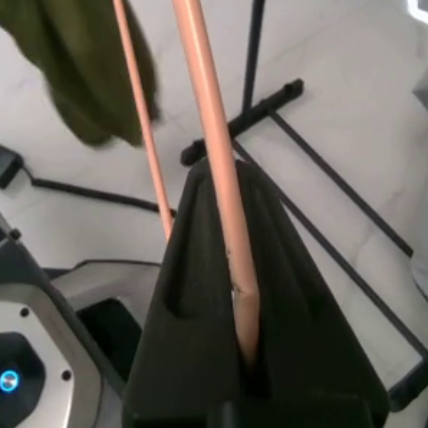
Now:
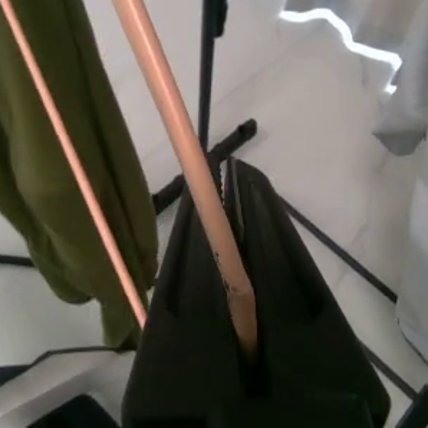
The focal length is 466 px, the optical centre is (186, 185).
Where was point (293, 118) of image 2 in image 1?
[342, 81]
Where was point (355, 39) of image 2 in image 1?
[419, 6]
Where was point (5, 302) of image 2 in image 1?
[53, 222]
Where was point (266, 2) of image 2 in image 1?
out of view
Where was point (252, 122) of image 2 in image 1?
[299, 82]
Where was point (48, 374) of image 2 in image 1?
[84, 278]
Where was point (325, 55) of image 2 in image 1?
[385, 20]
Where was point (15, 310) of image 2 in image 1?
[61, 230]
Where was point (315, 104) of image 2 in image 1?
[366, 69]
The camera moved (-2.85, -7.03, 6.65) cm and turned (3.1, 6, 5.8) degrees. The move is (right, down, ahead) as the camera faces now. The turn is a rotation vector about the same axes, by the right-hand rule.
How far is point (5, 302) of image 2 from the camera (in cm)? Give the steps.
In image 1: (53, 222)
Lens distortion: small
Without the rotation = (53, 222) rotated by (-3.1, -6, -5.8) degrees = (3, 266)
Parallax in y = 266 - 302 = -36 px
Pixels from centre = 266 - 185 = 81 px
Depth = (focal length · move down - pixels from centre · move ahead) / parallax = (466 · (-7.03) - 81 · 6.65) / (-36) = (-3275.98 - 538.65) / (-36) = -3814.63 / (-36) = 106.0 cm
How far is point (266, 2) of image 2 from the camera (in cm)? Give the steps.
In image 1: out of view, so can't triangulate
Estimated depth ≈ 154.5 cm
